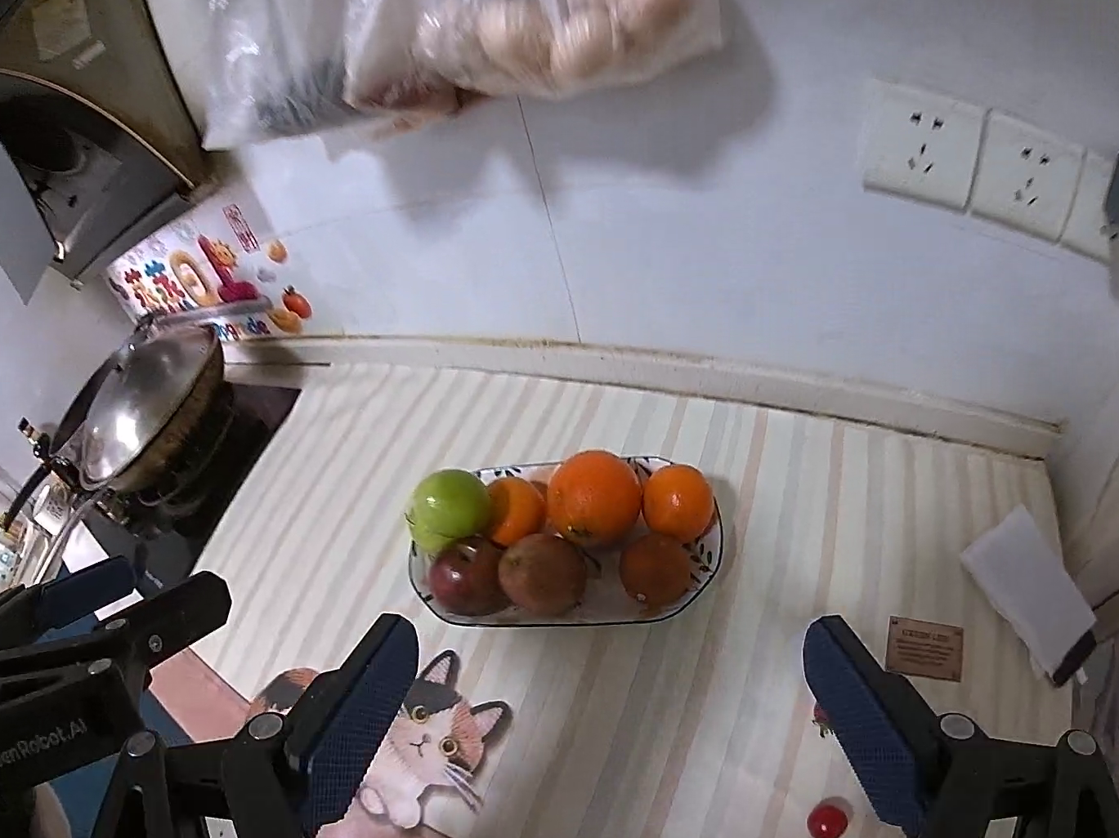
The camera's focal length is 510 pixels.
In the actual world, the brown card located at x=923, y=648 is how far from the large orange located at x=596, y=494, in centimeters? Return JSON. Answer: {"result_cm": 30.0}
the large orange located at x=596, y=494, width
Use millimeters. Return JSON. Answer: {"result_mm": 73}
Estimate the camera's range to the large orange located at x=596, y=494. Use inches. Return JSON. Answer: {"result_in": 15.2}
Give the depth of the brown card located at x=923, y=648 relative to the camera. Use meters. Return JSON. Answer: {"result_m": 0.342}
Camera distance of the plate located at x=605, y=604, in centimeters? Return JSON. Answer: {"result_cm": 39.9}
